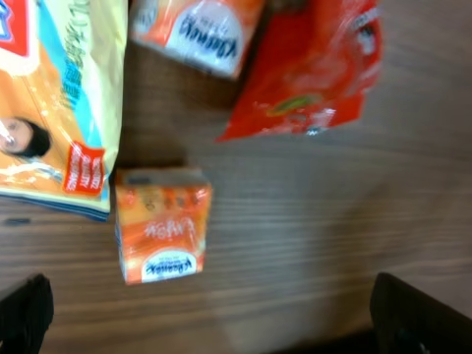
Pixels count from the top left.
**Question:** Width across the orange carton @ <164, 196>, please.
**Answer:** Around 5.2 cm across.

**Question:** Distance from camera: which is greater, the orange carton @ <164, 196> or the orange packet @ <199, 30>?
**Answer:** I think the orange carton.

